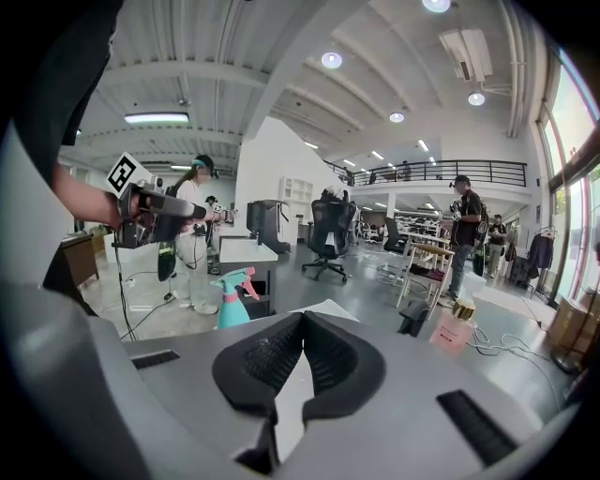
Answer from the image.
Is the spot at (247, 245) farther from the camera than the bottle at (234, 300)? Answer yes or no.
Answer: yes
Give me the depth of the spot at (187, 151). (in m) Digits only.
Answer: 3.385
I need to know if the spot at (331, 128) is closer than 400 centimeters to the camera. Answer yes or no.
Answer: no
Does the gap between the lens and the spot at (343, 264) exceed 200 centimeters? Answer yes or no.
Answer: yes
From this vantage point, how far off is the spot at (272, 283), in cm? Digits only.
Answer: 112.2
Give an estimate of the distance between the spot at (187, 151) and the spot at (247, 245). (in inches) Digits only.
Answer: 184.8
